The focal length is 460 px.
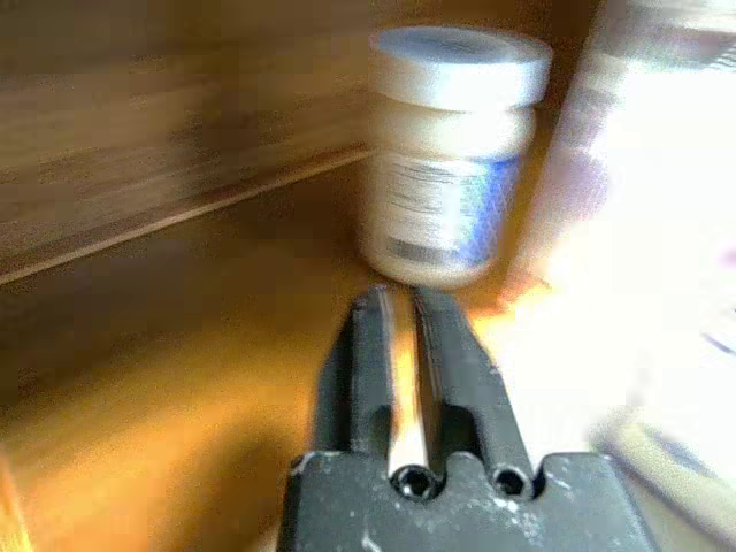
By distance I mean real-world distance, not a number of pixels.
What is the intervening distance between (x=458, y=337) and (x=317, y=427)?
0.103 ft

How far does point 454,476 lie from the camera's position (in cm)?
6.0

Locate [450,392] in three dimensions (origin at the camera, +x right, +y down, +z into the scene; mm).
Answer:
(13, 19, 74)

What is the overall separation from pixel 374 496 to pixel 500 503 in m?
0.016

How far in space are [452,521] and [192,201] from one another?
0.231m

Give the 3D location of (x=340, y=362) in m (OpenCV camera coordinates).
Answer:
(-0.005, 0.016, 0.084)

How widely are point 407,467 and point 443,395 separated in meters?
0.014

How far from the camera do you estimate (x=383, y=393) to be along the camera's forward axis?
0.074m

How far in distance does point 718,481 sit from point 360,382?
125 millimetres

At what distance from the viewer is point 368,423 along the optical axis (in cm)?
6.9

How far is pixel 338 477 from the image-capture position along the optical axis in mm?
59

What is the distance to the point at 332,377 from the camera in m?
0.081

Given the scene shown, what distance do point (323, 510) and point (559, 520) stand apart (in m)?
0.029

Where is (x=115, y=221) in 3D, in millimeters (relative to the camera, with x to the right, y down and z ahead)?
(-127, -29, 225)

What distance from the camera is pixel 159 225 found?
23.7 centimetres

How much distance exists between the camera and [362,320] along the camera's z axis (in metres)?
0.091

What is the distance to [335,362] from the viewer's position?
0.085m

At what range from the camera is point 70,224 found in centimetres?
21.2
